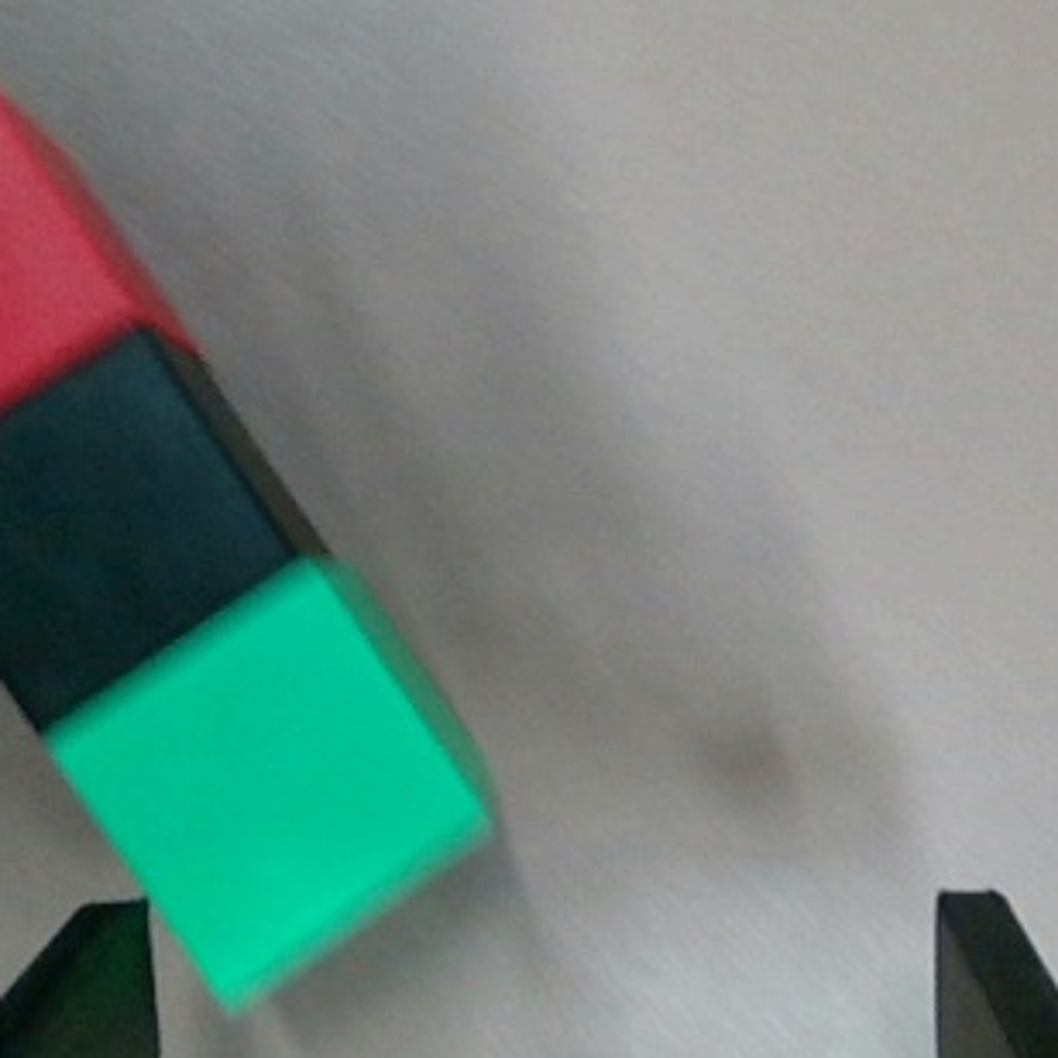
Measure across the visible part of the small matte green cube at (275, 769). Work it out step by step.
Physical size ~ 3.6 cm
Endpoints: (186, 638), (376, 916)
Size in the image = sqrt((376 - 186)**2 + (916 - 638)**2) = 337 px
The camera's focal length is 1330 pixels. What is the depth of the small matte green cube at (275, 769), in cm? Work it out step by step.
Distance = focal length * physical size / size in the image = 1330 * 3.6 / 337 = 14.2 cm
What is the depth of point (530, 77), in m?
0.194
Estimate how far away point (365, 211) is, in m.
0.190
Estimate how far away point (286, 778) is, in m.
0.142
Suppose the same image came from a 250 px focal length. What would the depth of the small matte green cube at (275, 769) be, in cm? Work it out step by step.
Distance = focal length * physical size / size in the image = 250 * 3.6 / 337 = 2.7 cm
